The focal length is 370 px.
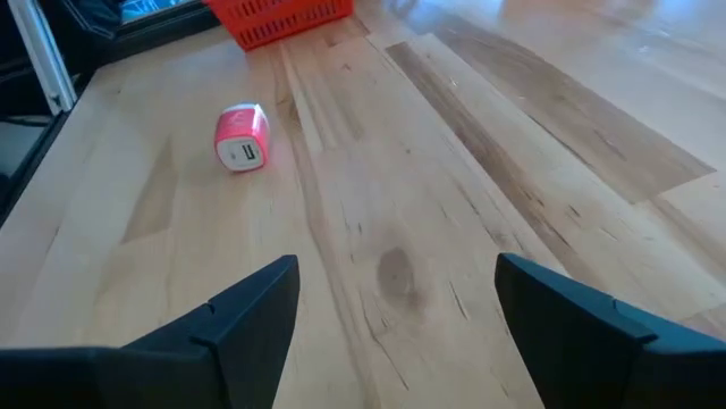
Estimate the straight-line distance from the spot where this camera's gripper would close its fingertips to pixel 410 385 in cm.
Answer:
5.4

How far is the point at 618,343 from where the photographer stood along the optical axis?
6.2 cm

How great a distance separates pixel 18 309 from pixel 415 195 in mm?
229

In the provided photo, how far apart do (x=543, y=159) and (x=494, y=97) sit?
2.61 inches

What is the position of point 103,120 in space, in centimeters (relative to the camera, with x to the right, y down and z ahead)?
(-25.4, -7.9, 34.7)

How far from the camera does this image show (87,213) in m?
0.251

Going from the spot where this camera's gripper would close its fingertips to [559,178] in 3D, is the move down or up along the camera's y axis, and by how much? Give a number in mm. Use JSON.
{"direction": "up", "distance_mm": 31}

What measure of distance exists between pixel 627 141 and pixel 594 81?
59 mm

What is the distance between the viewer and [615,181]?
6.86 inches

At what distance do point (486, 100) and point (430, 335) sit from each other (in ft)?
0.525

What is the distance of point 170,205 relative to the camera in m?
0.237

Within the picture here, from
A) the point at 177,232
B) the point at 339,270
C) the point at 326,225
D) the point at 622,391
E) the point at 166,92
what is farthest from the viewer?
the point at 166,92

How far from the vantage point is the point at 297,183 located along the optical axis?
0.735 feet

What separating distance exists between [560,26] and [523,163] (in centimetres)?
15.9

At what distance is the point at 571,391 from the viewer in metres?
0.075

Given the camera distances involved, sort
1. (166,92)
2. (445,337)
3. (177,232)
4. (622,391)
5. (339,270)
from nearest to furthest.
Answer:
1. (622,391)
2. (445,337)
3. (339,270)
4. (177,232)
5. (166,92)

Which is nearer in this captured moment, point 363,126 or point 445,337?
point 445,337

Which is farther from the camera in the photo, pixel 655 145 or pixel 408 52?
pixel 408 52

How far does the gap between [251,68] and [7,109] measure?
0.364 meters

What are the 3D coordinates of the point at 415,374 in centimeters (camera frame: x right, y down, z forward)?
(1.7, 6.3, 13.6)

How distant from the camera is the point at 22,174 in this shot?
30.8 centimetres

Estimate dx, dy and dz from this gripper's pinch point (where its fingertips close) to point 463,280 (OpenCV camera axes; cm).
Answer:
(2.9, 1.4, 4.8)

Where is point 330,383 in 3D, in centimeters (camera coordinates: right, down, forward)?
(-1.5, 6.9, 14.0)

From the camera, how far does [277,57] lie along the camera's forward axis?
1.180 feet

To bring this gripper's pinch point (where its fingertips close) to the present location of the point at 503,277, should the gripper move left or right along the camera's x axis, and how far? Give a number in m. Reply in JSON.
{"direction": "right", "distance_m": 0.026}

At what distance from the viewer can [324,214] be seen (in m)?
0.202

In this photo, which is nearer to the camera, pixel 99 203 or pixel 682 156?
pixel 682 156
